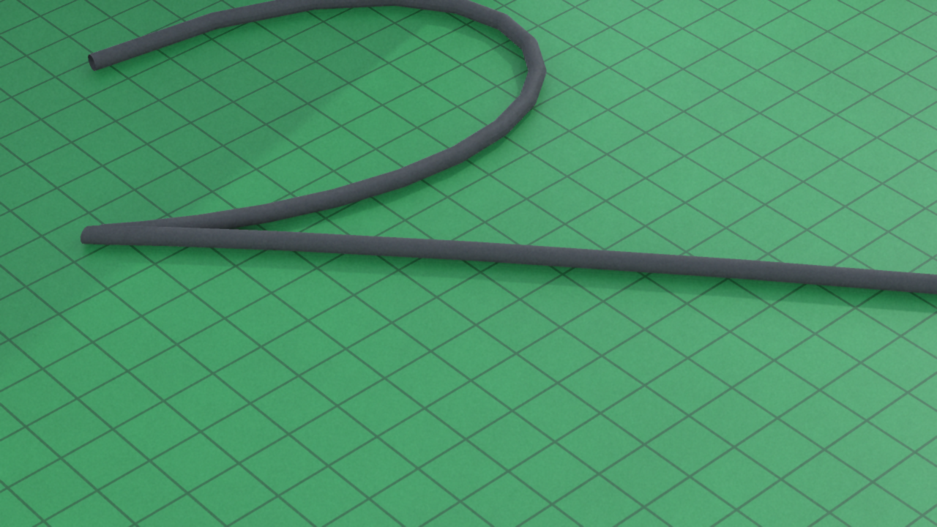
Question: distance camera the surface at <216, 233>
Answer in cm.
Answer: 54.1 centimetres.

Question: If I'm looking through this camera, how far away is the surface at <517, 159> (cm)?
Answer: 56.8 centimetres.

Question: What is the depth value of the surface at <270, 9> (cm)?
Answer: 61.3 centimetres.

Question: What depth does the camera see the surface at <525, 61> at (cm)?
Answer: 59.5 centimetres.

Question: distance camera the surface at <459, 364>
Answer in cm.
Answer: 51.2 centimetres.

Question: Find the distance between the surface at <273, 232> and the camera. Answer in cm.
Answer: 54.1 centimetres.

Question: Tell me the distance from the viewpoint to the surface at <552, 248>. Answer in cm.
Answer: 53.5 centimetres.

